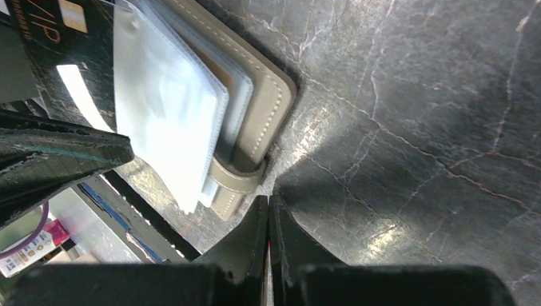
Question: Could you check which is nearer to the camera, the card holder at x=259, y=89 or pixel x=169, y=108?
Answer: the card holder at x=259, y=89

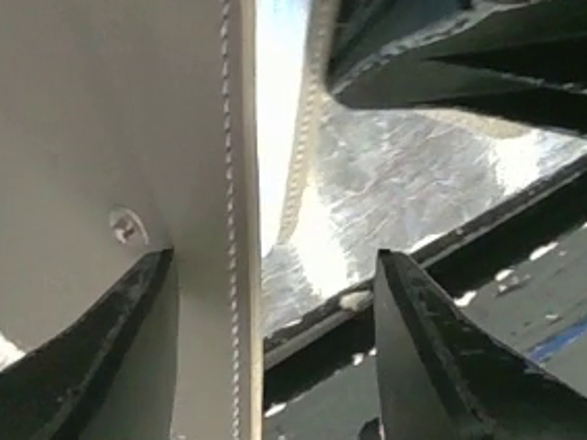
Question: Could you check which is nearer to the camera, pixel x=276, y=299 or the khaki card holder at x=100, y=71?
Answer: the khaki card holder at x=100, y=71

